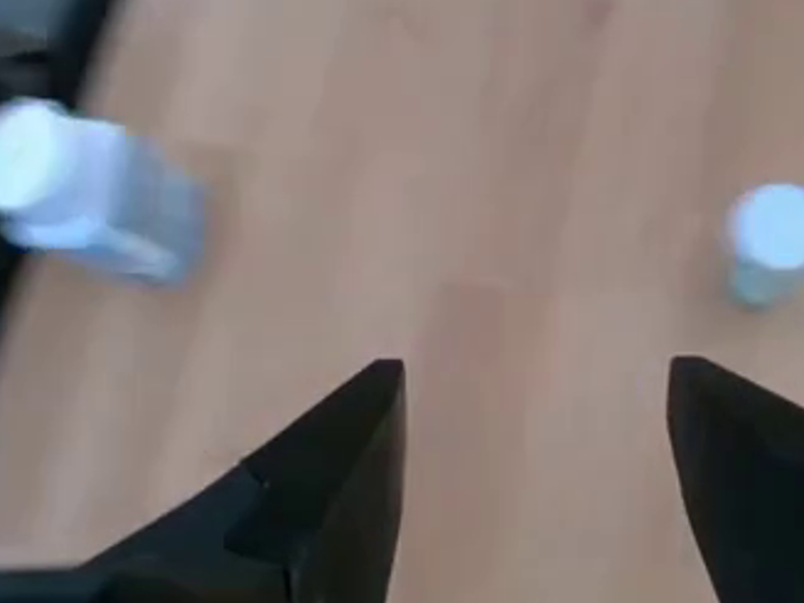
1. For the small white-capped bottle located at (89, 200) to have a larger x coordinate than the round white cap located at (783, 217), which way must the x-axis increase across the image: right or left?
Left.
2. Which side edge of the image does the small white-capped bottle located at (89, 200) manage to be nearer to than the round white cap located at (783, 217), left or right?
Left.
